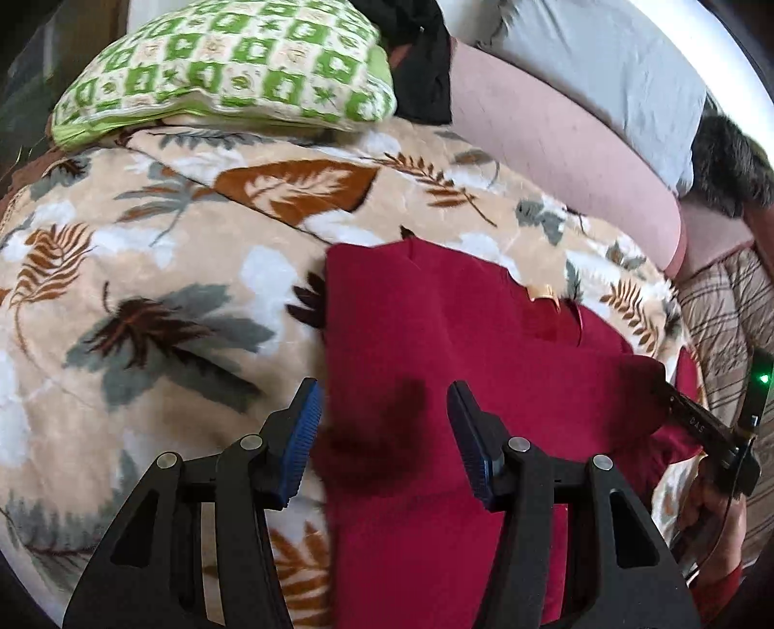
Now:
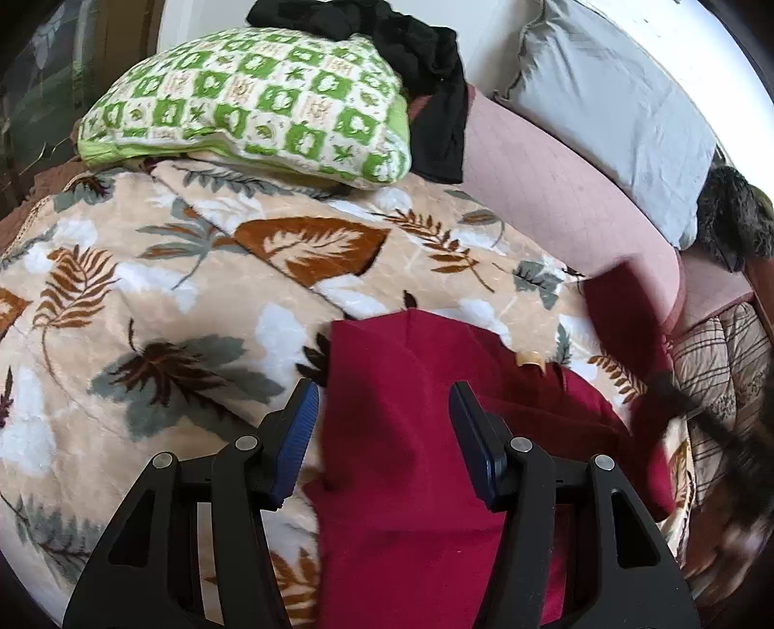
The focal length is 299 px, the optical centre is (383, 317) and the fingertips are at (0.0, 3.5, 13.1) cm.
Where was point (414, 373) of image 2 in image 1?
[422, 304]
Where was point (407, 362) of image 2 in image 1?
[413, 292]
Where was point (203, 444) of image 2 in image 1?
[185, 405]
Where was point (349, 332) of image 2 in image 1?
[346, 259]
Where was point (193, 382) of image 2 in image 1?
[172, 334]
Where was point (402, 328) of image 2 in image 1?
[403, 258]
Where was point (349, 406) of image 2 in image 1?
[352, 346]
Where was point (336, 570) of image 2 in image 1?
[350, 547]
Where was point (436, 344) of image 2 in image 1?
[443, 277]
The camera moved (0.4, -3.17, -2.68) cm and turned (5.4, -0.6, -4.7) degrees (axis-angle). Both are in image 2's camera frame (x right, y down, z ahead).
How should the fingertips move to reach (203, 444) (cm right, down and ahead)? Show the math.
Same point in image 1: (185, 405)
Lens distortion: large, but it has little effect on this depth
Corrected for the turn = (185, 405) rotated by (-5.4, 0.6, 4.7) degrees = (176, 419)
Shift in x = 176 − 203 = -27 px
Pixels from centre = 176 − 383 = -207 px
Depth = (focal length × move right − pixels from centre × move ahead) / shift = (299 × 0.4 − (-207) × (-2.68)) / (-27) = (119.6 − 554.76) / (-27) = -435.16 / (-27) = 16.1 cm
Right of the camera ≈ -12.1 cm
Down from the camera ≈ 8.6 cm
From the fingertips = (right, down, depth) − fingertips = (-12.1, 8.6, 16.1) − (0.0, 3.5, 13.1) = (-12.1, 5.1, 3.0) cm
Between the fingers? no
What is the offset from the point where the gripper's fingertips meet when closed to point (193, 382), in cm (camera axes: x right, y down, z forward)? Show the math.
Same point in image 1: (172, 334)
Lens distortion: too large to triangulate
Depth by eye ≈ 17.8 cm
Right of the camera ≈ -13.5 cm
Down from the camera ≈ 4.6 cm
From the fingertips = (right, down, depth) − fingertips = (-13.5, 4.6, 17.8) − (0.0, 3.5, 13.1) = (-13.5, 1.1, 4.7) cm
Between the fingers? no
